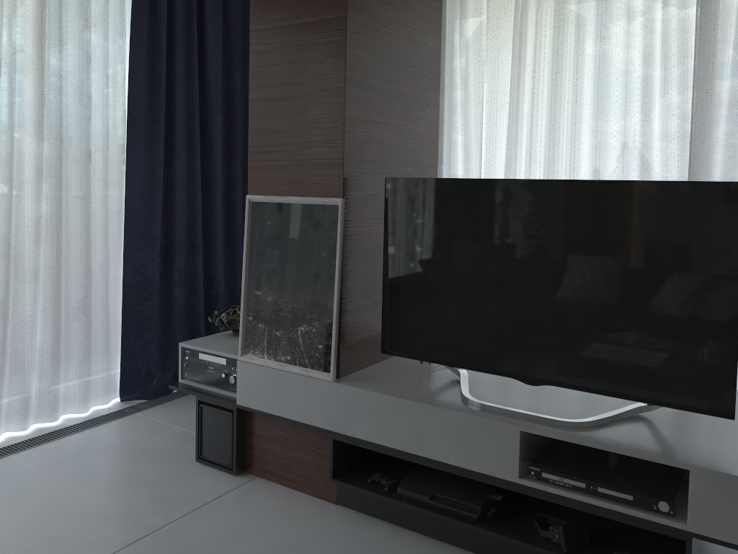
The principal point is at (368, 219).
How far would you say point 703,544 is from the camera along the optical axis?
228 cm

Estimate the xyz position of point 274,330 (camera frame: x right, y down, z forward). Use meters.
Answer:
(-0.39, 0.45, 2.61)

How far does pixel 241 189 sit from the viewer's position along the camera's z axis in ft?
14.0

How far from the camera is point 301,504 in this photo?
2.50 meters

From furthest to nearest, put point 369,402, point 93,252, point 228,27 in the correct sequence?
point 228,27
point 93,252
point 369,402

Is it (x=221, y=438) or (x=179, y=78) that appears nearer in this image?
(x=221, y=438)

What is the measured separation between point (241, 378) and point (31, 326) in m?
1.22

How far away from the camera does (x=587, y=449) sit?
2.15 metres

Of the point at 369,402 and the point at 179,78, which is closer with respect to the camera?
the point at 369,402

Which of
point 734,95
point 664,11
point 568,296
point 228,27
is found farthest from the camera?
point 228,27

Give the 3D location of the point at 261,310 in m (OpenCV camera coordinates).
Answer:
(-0.44, 0.38, 2.65)

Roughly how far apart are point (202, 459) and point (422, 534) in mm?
1086

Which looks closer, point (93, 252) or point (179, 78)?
point (93, 252)

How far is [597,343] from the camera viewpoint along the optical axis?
2087mm

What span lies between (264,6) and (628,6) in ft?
6.15

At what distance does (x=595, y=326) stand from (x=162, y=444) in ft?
6.91

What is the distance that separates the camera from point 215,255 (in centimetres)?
410

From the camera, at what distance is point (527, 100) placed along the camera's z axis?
11.9 feet

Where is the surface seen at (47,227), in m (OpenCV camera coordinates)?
(-1.63, 0.04, 3.23)

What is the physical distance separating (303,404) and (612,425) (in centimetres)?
114

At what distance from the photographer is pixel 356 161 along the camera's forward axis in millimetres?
2505

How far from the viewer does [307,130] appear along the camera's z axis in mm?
2525

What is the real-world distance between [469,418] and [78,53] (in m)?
2.65
